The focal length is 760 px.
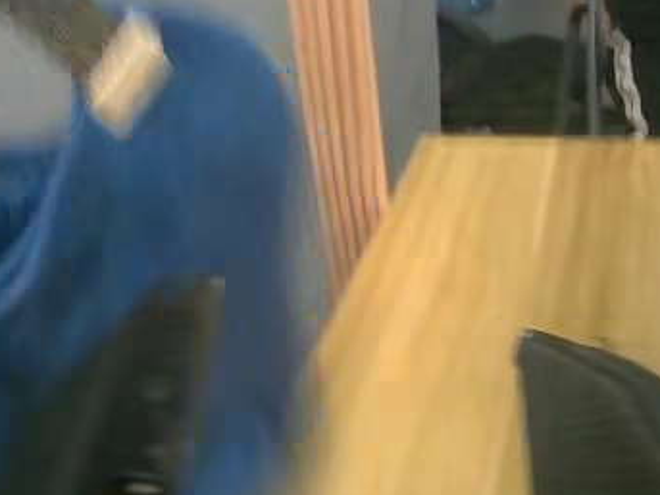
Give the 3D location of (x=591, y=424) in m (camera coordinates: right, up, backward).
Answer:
(0.028, -0.019, -0.081)

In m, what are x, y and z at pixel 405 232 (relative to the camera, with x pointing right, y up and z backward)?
(0.046, 0.009, -0.463)

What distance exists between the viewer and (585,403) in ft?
0.275

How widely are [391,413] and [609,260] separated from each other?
137mm

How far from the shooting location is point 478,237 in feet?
1.421

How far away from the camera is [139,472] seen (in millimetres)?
66

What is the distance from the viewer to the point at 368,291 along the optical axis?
42.5cm

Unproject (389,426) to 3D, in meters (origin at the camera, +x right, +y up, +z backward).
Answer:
(0.027, -0.081, -0.338)

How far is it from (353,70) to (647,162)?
180 millimetres

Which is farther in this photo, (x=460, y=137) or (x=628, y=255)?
(x=460, y=137)

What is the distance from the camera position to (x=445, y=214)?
0.462 metres

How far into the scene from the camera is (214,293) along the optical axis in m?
0.100

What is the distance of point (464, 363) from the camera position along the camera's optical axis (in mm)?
355

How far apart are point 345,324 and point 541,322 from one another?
0.104 m

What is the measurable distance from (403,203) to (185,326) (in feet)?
1.344

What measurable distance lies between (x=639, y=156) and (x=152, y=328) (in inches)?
16.27

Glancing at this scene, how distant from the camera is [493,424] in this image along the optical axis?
320 millimetres

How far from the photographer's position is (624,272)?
37.1 centimetres
